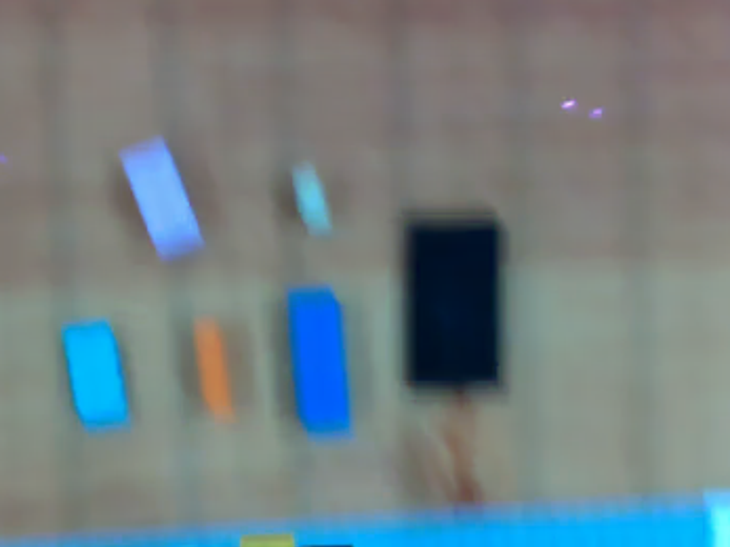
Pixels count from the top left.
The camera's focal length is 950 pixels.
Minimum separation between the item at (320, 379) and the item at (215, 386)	2.2 cm
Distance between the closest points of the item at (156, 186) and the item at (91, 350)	3.0 cm
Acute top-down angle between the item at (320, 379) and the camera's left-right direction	85°
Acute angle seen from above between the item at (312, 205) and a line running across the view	74°
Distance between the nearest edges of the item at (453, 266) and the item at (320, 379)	2.1 cm
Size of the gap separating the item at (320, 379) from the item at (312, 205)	2.0 cm
